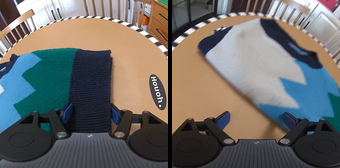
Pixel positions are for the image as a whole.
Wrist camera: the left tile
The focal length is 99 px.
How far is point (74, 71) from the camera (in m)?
0.188
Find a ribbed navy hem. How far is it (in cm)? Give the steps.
Location: (91, 82)
Edge pixels: (69, 90), (110, 91)
Span in the image = √((110 − 69)² + (91 − 90)²) = 41 px
Real span ≈ 7.0 cm
Depth = focal length × real span / span in the image = 99 × 7.0 / 41 = 16.9 cm
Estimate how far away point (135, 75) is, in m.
0.201
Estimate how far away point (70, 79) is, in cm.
18.2
